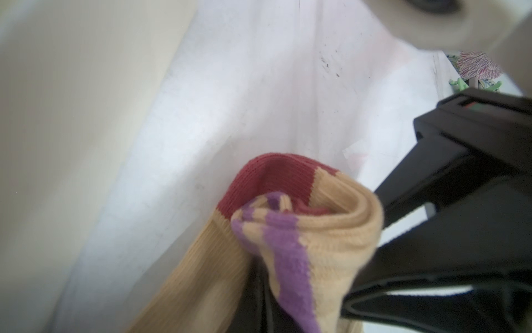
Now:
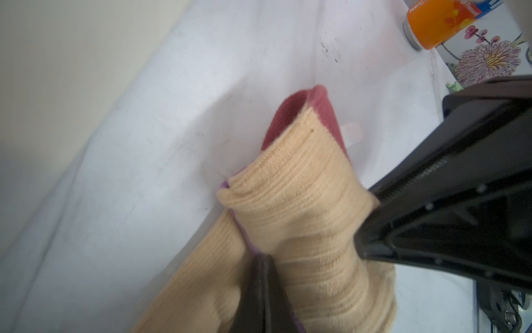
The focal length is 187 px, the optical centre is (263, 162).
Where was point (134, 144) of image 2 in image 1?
[130, 212]
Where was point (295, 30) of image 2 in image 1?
[293, 47]
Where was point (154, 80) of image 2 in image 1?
[147, 134]
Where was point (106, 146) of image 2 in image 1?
[99, 221]
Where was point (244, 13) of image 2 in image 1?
[238, 38]
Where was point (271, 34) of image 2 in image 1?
[268, 57]
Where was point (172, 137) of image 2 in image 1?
[170, 196]
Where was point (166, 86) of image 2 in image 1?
[160, 139]
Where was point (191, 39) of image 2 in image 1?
[183, 79]
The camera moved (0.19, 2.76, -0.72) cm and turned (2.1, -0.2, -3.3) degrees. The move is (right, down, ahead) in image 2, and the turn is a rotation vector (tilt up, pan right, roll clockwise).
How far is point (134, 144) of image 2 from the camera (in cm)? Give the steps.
Match in image 1: (130, 212)
Lens distortion: small
With the camera's turn undone = (130, 212) rotated by (-2.1, 0.2, 3.3) degrees = (127, 211)
Disparity in y = 211 − 144 = 67 px
Pixels from centre = 211 − 162 = 49 px
Depth = (focal length × move down − pixels from centre × move ahead) / disparity = (187 × 2.76 − 49 × (-0.72)) / 67 = (516.12 − (-35.28)) / 67 = 551.4 / 67 = 8.2 cm
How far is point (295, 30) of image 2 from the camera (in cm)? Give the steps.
Match in image 1: (293, 47)
Lens distortion: small, but non-square pixels can throw off triangulation
Depth ≈ 16.4 cm
